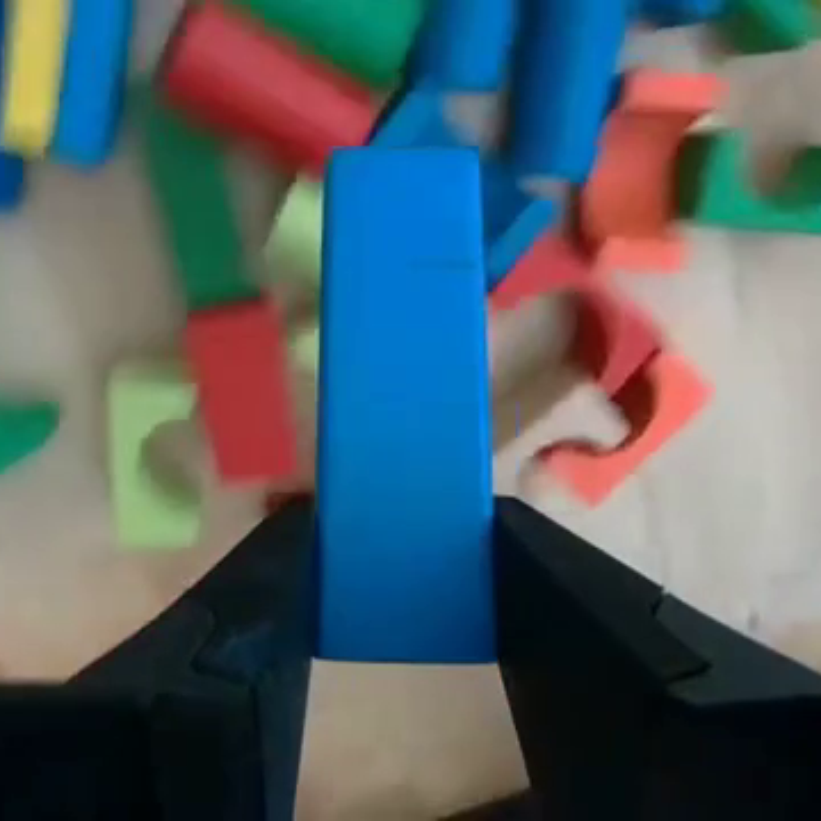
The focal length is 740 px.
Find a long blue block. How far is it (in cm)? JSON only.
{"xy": [96, 53], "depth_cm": 21.1}
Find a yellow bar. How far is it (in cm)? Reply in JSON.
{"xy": [37, 76], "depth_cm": 21.2}
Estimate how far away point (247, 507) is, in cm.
29.5
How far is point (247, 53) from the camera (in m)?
0.203
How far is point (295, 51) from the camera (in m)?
0.214
